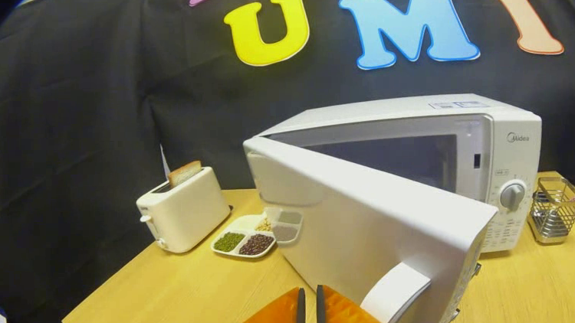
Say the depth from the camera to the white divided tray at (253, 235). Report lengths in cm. 52.3 cm
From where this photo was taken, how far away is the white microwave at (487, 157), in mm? 230 mm
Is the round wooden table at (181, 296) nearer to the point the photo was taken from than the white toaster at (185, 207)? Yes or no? yes
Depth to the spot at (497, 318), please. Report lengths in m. 0.156 m
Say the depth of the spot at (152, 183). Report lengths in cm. 94.2 cm
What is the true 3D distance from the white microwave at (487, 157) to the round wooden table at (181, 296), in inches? 21.0 in
